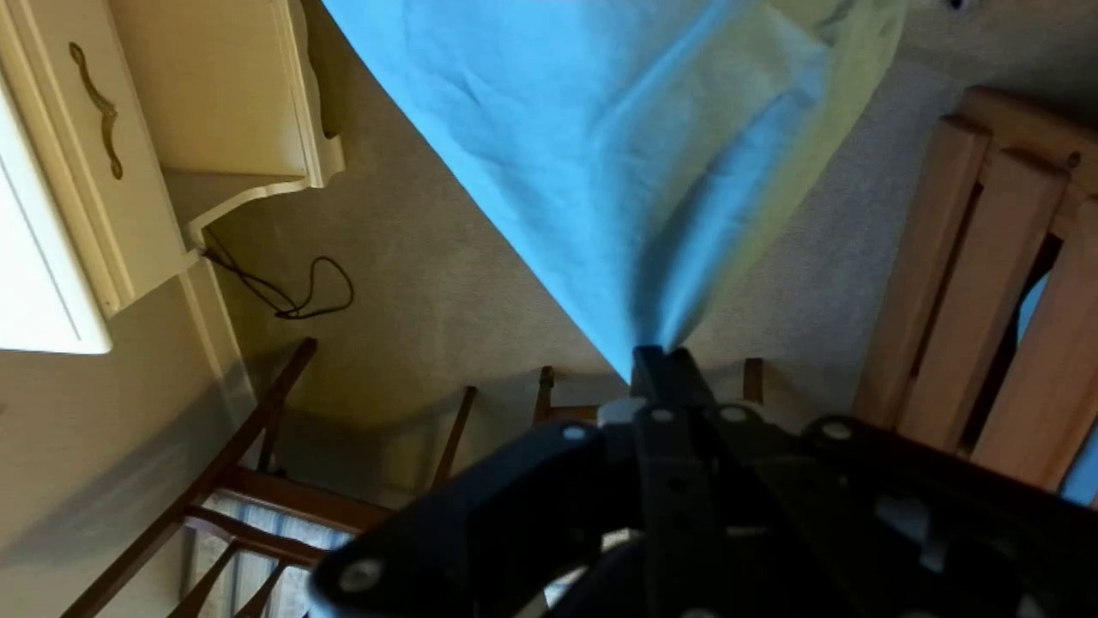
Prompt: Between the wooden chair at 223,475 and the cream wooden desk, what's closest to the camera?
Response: cream wooden desk

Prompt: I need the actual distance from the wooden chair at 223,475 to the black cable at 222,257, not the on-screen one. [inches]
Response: 19.4

